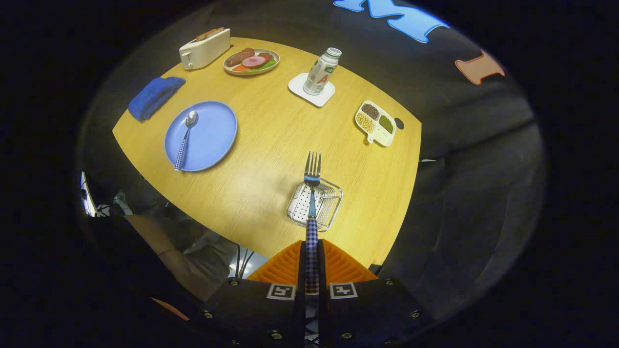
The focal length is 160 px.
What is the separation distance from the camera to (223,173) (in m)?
0.329

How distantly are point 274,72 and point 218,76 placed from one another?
0.661 ft

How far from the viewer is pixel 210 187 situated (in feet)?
1.025

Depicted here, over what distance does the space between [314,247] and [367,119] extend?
46.0 cm

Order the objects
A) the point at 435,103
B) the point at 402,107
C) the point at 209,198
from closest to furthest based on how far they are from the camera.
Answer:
the point at 209,198 → the point at 435,103 → the point at 402,107

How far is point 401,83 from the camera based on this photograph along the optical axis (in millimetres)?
463

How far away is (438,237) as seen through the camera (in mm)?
353

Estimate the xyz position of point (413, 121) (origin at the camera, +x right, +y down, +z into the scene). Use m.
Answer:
(0.451, -0.272, 0.560)

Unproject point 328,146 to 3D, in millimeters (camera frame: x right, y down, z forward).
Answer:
(49, -83, 416)

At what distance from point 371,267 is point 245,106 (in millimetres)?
642

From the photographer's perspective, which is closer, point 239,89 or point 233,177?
point 233,177

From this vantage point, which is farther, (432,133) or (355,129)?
(432,133)

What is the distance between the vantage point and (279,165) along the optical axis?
14.57 inches

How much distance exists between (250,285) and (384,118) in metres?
0.591

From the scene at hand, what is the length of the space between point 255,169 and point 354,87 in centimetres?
49.1

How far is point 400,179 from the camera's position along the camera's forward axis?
0.465 meters

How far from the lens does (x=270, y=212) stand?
0.341m

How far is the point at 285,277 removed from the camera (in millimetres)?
77

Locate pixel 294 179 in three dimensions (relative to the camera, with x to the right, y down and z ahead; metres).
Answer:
(-0.036, 0.016, 0.373)

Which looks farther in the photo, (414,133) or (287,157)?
(414,133)

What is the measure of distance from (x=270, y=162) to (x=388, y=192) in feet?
1.153

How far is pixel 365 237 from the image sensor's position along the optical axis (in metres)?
0.391

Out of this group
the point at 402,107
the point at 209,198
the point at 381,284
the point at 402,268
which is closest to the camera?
the point at 381,284
